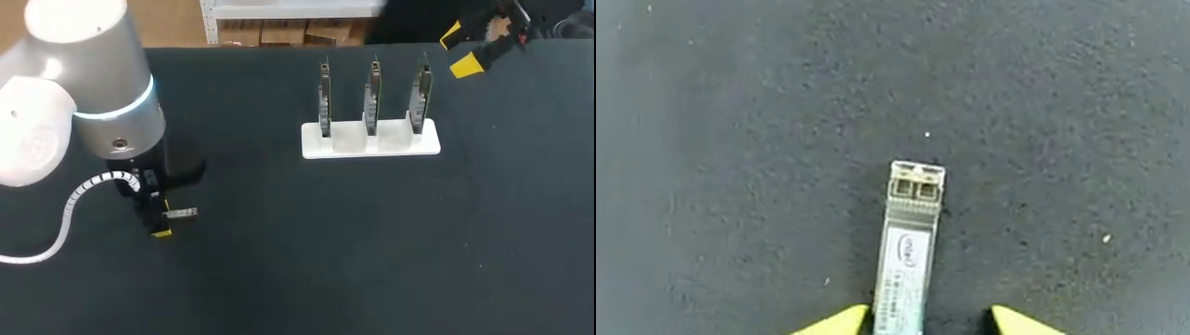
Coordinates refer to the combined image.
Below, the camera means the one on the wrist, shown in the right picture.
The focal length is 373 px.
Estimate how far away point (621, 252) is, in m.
0.105
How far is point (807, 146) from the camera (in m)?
0.105
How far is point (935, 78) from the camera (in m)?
0.104
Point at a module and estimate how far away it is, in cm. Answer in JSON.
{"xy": [907, 263], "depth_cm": 9.5}
